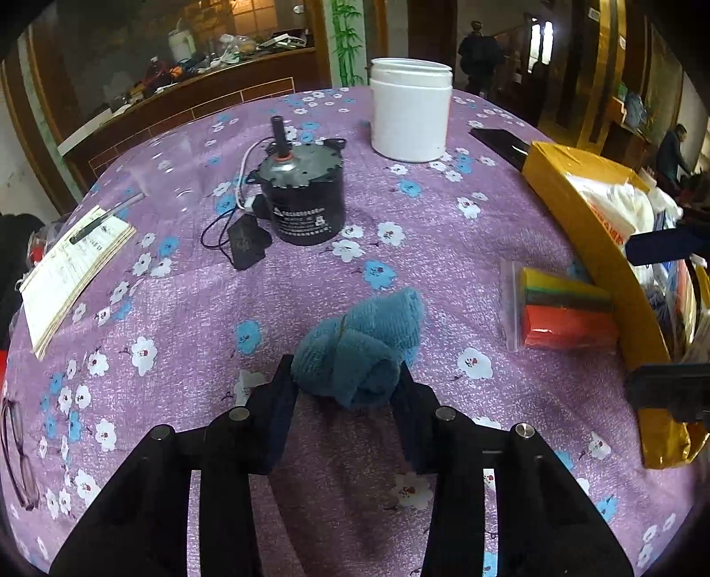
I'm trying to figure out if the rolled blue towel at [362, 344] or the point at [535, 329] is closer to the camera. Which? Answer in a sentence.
I'd say the rolled blue towel at [362, 344].

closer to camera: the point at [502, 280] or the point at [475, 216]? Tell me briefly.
The point at [502, 280].

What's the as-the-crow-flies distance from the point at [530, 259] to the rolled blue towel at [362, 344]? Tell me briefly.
Close to 159 mm.

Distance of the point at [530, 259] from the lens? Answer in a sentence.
It's roughly 170 mm from the lens.

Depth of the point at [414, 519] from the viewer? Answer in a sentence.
The point at [414, 519] sits about 88 mm away.

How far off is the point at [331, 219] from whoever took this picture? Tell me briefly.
Close to 181 mm.

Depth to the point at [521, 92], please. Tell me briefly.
1842 mm, roughly.

